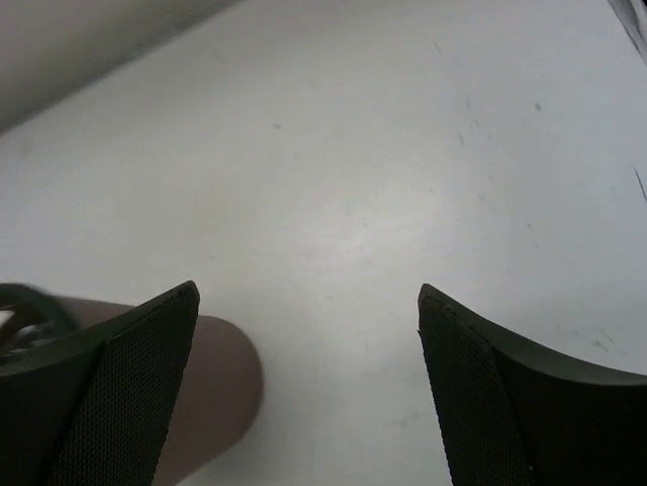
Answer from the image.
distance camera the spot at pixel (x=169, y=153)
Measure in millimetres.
546mm
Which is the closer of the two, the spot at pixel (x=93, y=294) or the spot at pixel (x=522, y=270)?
the spot at pixel (x=522, y=270)
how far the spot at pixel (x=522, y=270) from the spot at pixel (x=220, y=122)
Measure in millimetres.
408mm
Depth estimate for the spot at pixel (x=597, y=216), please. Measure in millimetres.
372mm
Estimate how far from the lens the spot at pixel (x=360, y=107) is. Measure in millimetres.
468mm
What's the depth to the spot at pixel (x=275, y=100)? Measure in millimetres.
506mm
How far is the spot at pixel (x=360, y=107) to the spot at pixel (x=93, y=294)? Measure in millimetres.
438mm
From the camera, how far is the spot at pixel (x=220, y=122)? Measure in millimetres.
527mm
